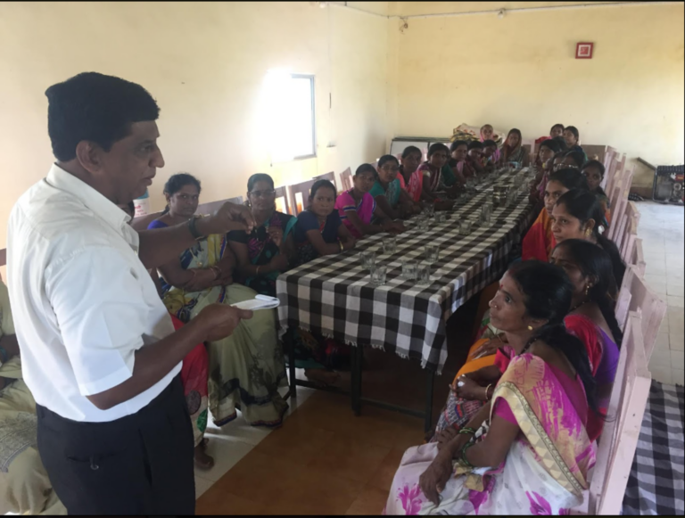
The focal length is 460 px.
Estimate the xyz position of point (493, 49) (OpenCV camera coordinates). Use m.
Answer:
(2.32, -3.22, 7.09)

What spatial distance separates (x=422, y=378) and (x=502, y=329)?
48.8 inches

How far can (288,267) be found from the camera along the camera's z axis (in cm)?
228

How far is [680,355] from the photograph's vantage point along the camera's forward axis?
2.66m

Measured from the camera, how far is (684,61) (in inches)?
256

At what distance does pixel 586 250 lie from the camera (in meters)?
1.43

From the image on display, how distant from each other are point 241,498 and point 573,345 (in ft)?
4.07

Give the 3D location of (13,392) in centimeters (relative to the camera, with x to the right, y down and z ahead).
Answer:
(-108, 44, 151)

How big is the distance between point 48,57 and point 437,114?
20.1ft

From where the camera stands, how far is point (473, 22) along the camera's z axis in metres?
7.04

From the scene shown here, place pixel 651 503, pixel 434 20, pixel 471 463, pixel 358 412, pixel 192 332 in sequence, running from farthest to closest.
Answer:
pixel 434 20 > pixel 358 412 > pixel 651 503 > pixel 471 463 > pixel 192 332

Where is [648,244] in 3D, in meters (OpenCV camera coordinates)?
(3.27, -0.15, 4.92)

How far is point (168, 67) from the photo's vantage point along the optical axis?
347 centimetres

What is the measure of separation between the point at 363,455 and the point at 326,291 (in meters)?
0.67

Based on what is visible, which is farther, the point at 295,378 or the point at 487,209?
the point at 487,209

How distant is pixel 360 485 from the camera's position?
169 cm

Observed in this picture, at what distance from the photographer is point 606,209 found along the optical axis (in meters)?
2.83

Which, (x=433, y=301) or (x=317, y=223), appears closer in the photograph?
(x=433, y=301)

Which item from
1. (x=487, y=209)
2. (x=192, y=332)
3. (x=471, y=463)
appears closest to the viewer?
(x=192, y=332)

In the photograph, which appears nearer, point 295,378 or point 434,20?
point 295,378

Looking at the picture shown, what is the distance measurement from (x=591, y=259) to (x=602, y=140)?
6.72m

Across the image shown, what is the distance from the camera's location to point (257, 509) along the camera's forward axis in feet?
5.23

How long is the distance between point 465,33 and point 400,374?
6401 millimetres
